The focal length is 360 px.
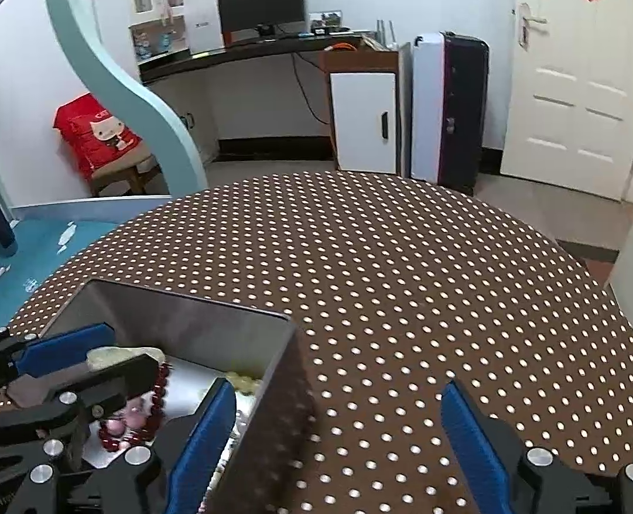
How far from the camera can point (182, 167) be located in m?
0.763

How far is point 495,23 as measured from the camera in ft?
4.746

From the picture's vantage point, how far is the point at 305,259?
0.293m

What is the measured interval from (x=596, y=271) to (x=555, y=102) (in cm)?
94.6

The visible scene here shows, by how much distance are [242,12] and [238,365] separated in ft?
7.111

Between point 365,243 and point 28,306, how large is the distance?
1.164 ft

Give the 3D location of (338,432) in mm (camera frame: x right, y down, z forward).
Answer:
(11, 92, 175)

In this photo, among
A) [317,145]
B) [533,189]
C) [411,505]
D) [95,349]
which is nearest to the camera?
[411,505]

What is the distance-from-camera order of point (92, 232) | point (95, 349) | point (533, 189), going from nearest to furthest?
1. point (95, 349)
2. point (92, 232)
3. point (533, 189)

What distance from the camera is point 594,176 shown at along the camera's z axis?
1628mm

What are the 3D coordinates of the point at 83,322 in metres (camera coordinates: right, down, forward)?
(-0.147, 0.037, 0.190)

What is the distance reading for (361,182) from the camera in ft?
1.268

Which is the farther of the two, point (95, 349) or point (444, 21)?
point (444, 21)

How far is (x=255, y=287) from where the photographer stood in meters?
0.274

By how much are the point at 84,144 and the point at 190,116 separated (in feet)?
2.750

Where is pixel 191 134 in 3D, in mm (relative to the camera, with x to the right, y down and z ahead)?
(-815, -812, 2173)

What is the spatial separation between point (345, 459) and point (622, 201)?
241.8 cm

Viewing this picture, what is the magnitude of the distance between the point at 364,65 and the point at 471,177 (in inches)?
29.43

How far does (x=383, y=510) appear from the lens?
138mm

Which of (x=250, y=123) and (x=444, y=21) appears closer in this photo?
(x=444, y=21)

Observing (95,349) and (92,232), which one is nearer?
(95,349)

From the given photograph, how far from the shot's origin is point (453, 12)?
58.77 inches

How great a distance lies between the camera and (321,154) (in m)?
2.278
